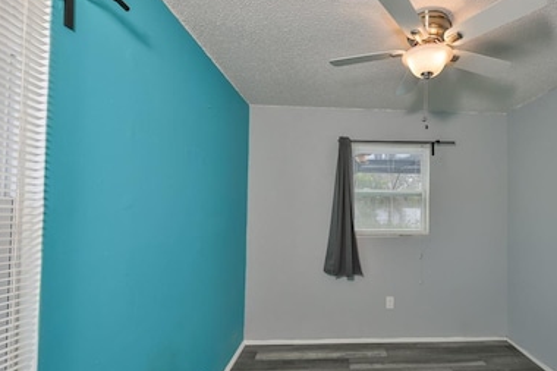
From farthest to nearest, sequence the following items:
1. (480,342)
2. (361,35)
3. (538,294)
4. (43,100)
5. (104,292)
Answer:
(480,342), (538,294), (361,35), (104,292), (43,100)

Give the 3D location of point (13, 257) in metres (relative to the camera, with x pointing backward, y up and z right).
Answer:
(-1.00, -0.19, -0.64)

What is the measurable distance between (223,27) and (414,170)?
6.97ft

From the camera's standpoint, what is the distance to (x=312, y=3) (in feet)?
5.06

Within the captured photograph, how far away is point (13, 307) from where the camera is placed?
994 mm

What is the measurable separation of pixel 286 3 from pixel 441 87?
148cm

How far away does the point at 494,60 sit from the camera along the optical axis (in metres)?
1.45

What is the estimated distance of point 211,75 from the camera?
7.63ft

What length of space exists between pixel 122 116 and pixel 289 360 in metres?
2.31

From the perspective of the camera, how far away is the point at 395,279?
2911 mm

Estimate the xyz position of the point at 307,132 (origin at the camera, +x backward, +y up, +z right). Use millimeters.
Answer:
(-3143, 509, 338)

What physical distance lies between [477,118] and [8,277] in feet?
11.2

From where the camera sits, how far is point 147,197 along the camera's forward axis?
160cm

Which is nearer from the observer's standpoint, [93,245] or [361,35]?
[93,245]

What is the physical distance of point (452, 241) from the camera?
9.30ft

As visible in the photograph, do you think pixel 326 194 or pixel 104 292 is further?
pixel 326 194

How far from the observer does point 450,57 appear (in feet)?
5.08

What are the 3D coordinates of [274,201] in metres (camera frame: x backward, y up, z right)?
(-3.18, -0.16, 0.03)

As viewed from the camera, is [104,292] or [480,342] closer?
[104,292]

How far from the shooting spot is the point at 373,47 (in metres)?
1.87

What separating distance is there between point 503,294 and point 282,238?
7.46 ft

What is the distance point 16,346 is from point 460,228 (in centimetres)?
309

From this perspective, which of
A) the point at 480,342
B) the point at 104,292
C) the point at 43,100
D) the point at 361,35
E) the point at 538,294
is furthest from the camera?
the point at 480,342
